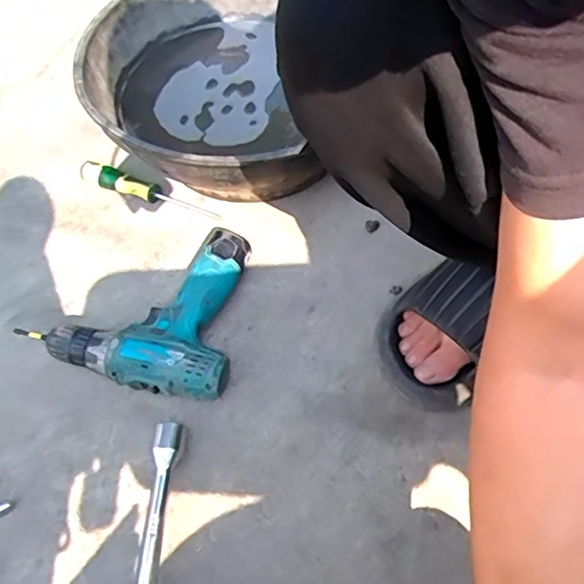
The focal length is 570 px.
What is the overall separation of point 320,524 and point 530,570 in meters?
0.254

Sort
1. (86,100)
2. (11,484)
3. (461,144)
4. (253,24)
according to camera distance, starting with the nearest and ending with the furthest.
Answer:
(461,144) < (11,484) < (86,100) < (253,24)

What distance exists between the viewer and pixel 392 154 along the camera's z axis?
10.47 inches

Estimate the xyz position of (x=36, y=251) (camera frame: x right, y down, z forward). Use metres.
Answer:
(-0.299, -0.047, 0.667)

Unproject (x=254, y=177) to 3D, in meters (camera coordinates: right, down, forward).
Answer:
(-0.039, -0.120, 0.594)

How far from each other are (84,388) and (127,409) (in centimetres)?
5.0

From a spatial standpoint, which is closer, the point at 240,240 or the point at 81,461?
the point at 81,461

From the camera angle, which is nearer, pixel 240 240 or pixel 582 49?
pixel 582 49

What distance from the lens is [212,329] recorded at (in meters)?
0.596

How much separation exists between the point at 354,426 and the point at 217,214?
1.003 ft

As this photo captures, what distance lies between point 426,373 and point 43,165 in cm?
53.4

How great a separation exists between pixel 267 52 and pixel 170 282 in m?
0.339

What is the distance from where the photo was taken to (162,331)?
22.15 inches

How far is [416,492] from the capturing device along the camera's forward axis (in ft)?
1.672

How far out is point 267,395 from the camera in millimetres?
567

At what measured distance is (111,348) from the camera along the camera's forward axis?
1.772ft

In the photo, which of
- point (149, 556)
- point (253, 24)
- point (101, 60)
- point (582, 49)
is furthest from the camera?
point (253, 24)

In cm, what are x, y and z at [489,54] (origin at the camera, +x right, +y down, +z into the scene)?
(7.1, -8.6, 20.5)

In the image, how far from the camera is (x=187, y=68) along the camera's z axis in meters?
0.746

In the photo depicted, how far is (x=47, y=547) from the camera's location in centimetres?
49.9

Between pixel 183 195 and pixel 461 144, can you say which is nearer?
pixel 461 144

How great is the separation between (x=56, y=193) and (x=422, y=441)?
0.510m

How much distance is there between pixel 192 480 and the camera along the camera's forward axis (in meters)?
0.524
